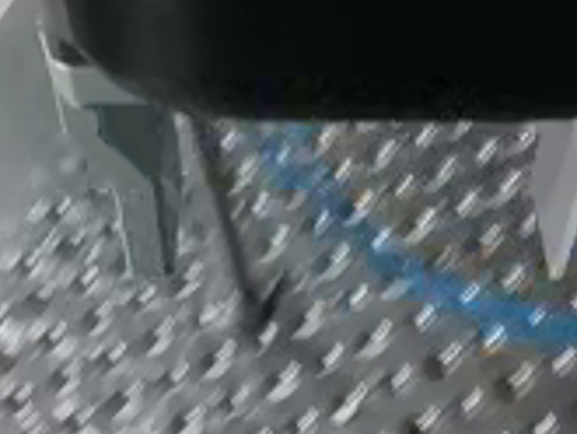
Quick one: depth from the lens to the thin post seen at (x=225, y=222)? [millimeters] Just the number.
278
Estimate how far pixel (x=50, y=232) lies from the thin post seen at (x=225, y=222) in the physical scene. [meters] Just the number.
0.080
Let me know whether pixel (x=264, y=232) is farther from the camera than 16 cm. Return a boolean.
true
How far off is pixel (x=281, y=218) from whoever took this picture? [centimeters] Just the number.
32.2
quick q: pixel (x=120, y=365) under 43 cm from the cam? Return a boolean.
true
